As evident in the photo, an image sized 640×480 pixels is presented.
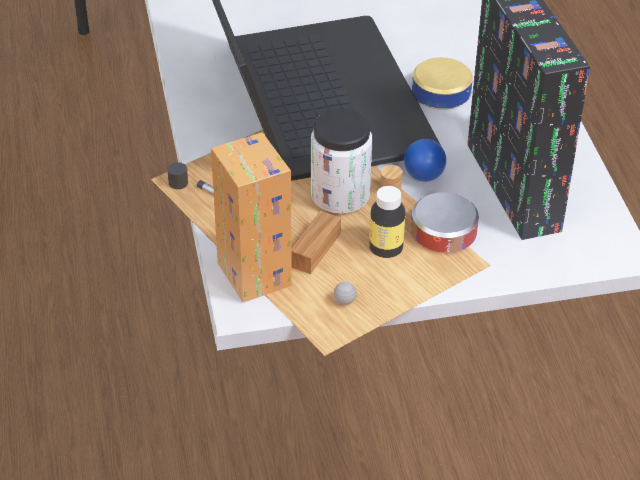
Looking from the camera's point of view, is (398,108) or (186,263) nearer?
(398,108)

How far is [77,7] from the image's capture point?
144.61 inches

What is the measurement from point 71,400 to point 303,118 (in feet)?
3.50

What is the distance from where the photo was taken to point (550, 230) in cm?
185.7

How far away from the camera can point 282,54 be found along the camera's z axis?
2119mm

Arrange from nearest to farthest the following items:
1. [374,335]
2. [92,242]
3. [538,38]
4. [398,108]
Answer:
1. [538,38]
2. [398,108]
3. [374,335]
4. [92,242]

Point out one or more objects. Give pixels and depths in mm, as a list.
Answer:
- cap [177,175]: 1903 mm
- laptop [326,81]: 2074 mm

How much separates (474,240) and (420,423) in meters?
1.02

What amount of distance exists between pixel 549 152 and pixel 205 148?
490 mm

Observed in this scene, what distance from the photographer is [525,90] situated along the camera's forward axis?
1.74 meters

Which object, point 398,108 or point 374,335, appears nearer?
point 398,108

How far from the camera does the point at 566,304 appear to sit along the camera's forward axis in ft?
9.98

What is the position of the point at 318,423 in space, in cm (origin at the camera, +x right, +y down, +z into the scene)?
(-0.3, 35.5, 280.4)

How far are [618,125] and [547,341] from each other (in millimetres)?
747

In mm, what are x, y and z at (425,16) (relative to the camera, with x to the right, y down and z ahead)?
(161, -342, 2216)

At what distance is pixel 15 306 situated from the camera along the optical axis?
3.03 m

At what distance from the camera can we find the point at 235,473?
2.72 meters

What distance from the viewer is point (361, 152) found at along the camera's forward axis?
1.82 m
